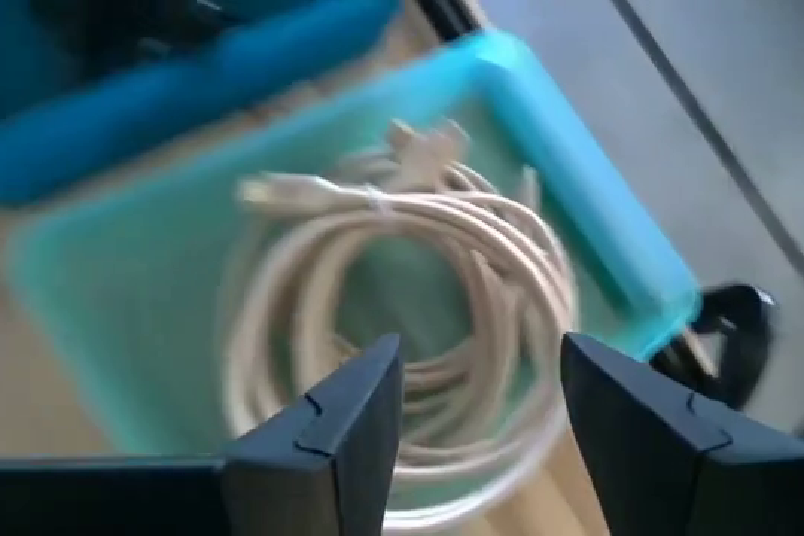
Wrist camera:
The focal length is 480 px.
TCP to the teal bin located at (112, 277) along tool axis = 12.5 cm
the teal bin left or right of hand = Left
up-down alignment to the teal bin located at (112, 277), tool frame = 3.2 cm down
